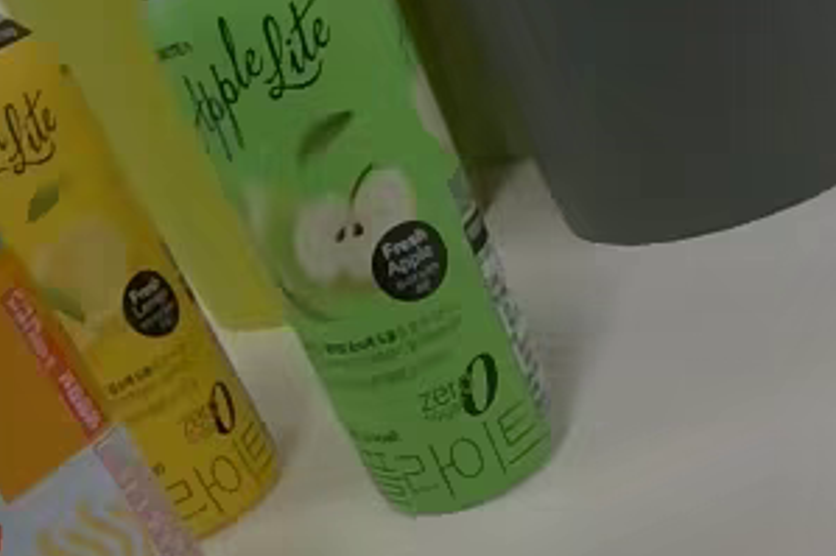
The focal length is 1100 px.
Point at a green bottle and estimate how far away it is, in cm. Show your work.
Position in the image: (286, 46)
Opposite edges: (218, 171), (424, 85)
Size in pixels = sqrt((424 - 218)^2 + (171 - 85)^2) = 223 px
Actual size ≈ 5.8 cm
Depth = focal length * actual size / size in pixels = 1100 * 5.8 / 223 = 28.6 cm
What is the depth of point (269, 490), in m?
0.382
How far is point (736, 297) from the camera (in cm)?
38.8
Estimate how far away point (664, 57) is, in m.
0.408
